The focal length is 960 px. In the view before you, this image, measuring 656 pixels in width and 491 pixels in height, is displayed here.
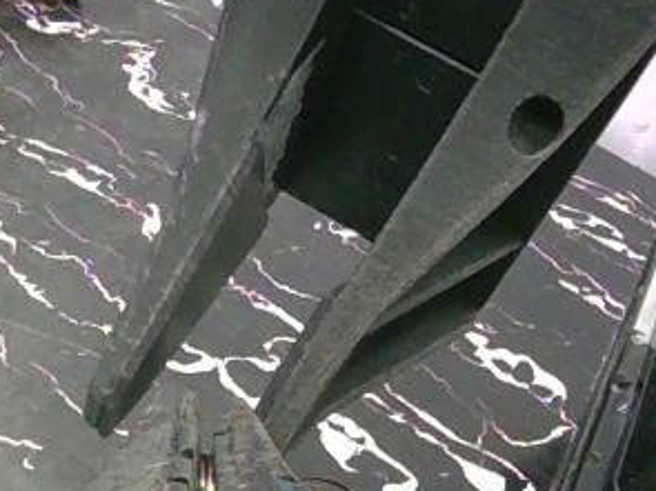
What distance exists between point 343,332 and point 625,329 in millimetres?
382

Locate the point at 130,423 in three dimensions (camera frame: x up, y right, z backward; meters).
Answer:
(-0.061, -0.068, -0.324)

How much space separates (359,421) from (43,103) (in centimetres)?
21.6

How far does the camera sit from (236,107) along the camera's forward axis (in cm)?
16.2

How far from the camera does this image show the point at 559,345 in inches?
18.53

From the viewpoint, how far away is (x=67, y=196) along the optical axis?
1.340 ft

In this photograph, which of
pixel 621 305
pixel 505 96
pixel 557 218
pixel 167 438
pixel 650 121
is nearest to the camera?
pixel 167 438

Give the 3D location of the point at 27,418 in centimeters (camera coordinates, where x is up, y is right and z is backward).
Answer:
(-5.8, -10.1, -31.2)

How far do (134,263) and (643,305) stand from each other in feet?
0.928

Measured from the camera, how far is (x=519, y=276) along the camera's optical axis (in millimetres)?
504

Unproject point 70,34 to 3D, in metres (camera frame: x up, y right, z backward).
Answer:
(0.113, -0.139, -0.512)

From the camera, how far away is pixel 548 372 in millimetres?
452

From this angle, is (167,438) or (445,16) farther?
(445,16)

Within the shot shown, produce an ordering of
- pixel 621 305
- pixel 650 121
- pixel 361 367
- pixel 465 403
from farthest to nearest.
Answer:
pixel 650 121 → pixel 621 305 → pixel 465 403 → pixel 361 367

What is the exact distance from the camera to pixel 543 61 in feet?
0.508

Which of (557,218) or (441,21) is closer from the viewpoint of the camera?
(441,21)

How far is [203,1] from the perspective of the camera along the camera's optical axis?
0.607m

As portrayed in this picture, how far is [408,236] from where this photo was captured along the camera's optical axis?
0.159 metres

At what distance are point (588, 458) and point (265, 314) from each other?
15.1 cm

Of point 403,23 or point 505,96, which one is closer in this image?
point 505,96

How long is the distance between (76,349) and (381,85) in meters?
0.200

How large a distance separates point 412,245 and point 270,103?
0.033 meters

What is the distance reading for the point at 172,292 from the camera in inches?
6.31
